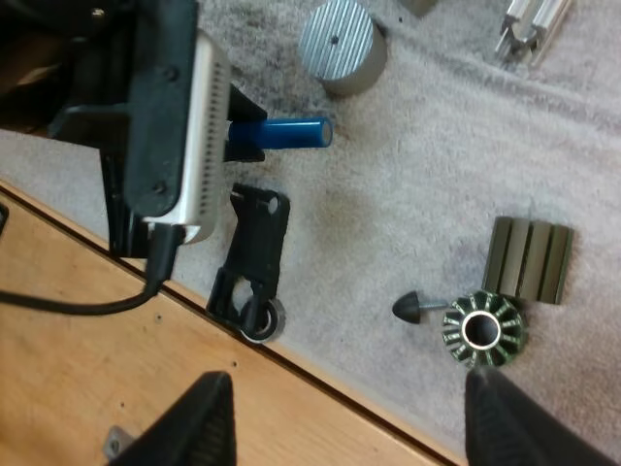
further back: the surface at 497,155 or the surface at 294,17 ... the surface at 294,17
further back: the surface at 80,371 or the black bracket near 253,257 ... the surface at 80,371
measured distance the black bracket near 253,257 to the surface at 310,397 ... 9.6 cm
3D distance between the surface at 432,111 and the surface at 277,282 ... 14.6 cm
the surface at 277,282 camera range ... 38.8 cm
the surface at 399,39 distance from lens ... 37.1 cm
